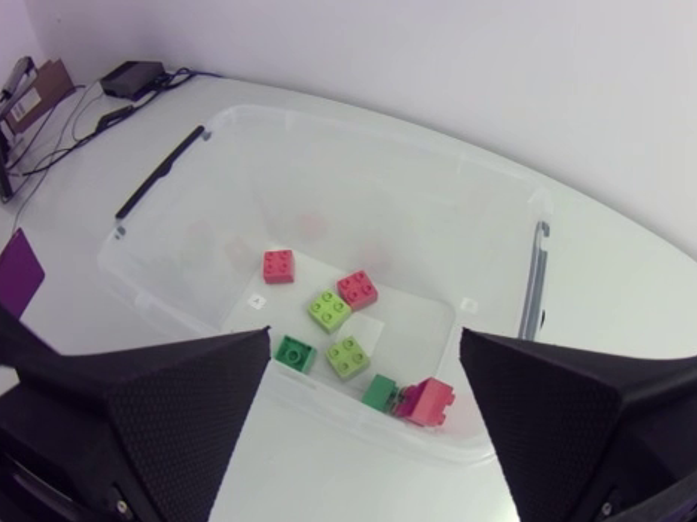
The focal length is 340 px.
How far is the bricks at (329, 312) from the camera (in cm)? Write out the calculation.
True size ≈ 3.8 cm
Edge pixels: (315, 297), (341, 324)
Size in the image = √((341 - 315)² + (324 - 297)²) = 37 px
Depth = focal length × true size / size in the image = 340 × 3.8 / 37 = 34.9 cm
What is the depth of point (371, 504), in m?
0.243
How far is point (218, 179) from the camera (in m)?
0.282
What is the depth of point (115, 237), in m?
0.194
